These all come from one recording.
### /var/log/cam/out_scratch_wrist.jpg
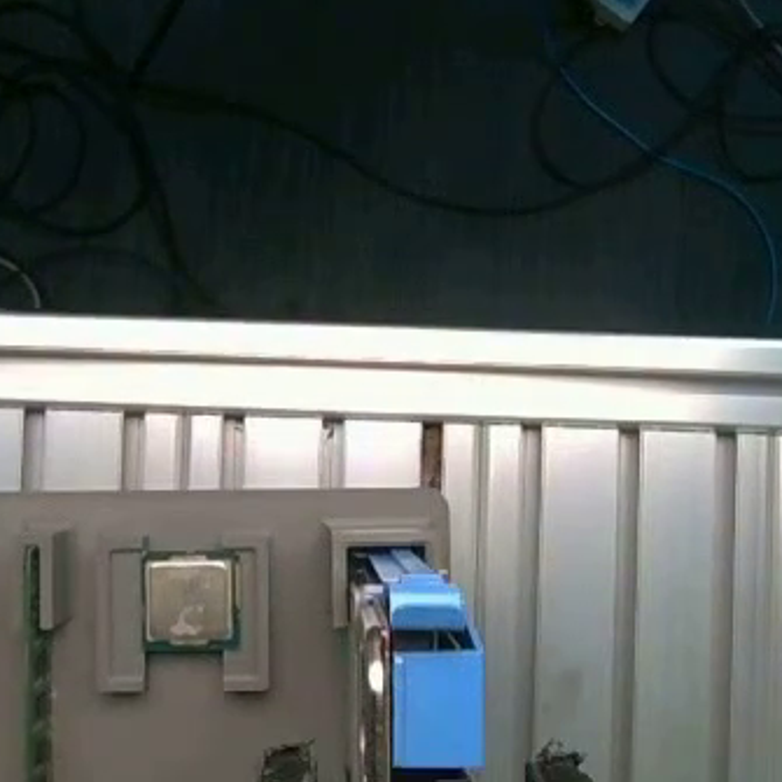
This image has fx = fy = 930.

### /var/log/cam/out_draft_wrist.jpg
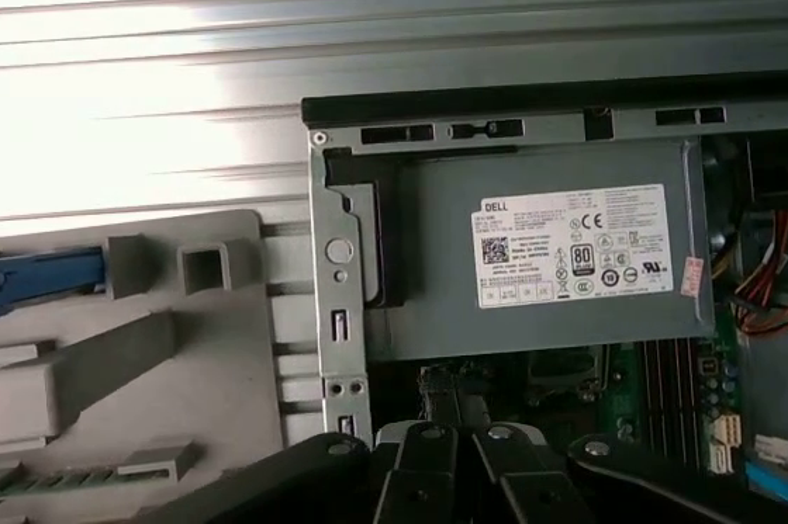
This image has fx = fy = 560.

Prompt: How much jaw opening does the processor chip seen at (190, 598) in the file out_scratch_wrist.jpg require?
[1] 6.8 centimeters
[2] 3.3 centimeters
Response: 2

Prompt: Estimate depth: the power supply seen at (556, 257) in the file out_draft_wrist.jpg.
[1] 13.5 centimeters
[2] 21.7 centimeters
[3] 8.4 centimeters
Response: 2

